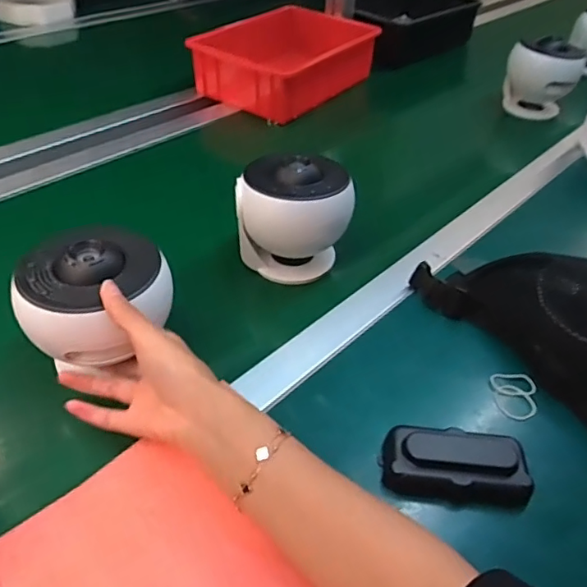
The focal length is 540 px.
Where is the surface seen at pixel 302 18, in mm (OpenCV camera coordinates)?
(17, -514, 1005)

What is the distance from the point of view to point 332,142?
1.017 metres

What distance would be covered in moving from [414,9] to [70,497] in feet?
4.016

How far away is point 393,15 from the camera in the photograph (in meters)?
1.263

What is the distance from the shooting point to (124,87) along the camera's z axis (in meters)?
1.517

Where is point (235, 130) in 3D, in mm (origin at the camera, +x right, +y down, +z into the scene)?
(-96, -270, 893)

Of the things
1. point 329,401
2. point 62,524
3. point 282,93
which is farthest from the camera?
point 282,93

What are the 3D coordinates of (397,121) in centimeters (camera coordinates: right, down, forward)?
(29.7, -49.0, 152.3)

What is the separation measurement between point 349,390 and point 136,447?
0.177 metres

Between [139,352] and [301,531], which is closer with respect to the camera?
[301,531]

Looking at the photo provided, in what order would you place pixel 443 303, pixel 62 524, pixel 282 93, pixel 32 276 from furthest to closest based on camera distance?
pixel 282 93 > pixel 443 303 > pixel 32 276 > pixel 62 524

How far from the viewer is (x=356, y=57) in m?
0.936

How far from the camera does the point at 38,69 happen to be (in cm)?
142.7

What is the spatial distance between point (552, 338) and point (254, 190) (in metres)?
0.309

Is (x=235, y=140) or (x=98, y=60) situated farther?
(x=98, y=60)

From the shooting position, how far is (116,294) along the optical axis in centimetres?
38.4

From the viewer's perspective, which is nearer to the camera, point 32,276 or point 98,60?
point 32,276

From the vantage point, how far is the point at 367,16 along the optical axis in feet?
3.471

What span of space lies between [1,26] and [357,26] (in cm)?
74.2

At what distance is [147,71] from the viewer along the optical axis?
1.507m

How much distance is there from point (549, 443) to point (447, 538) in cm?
11.7

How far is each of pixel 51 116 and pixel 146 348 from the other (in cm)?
136.4

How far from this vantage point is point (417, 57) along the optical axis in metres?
1.114
